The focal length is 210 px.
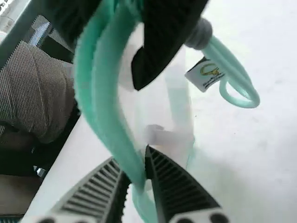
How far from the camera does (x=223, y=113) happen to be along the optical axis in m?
0.268

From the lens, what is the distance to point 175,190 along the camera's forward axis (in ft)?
0.302

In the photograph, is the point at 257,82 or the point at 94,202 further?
the point at 257,82

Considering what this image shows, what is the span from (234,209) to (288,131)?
0.096 metres

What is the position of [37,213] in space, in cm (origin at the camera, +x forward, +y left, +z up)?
(43.1, 21.7, -21.2)

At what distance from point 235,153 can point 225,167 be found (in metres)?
0.019

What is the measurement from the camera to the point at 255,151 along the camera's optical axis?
0.226m

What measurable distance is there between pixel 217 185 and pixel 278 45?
18.6 cm

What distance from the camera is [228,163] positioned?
0.782 ft

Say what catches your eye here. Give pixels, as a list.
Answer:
- small tag (203,76)

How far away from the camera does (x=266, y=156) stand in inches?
8.59

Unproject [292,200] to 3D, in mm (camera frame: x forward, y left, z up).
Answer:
(190, -135, -83)

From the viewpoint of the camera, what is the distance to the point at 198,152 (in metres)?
0.266

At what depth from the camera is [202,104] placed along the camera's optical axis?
29.1cm

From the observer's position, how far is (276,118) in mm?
228

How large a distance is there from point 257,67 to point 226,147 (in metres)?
0.109

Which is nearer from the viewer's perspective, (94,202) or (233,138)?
(94,202)

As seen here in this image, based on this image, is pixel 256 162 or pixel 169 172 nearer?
pixel 169 172
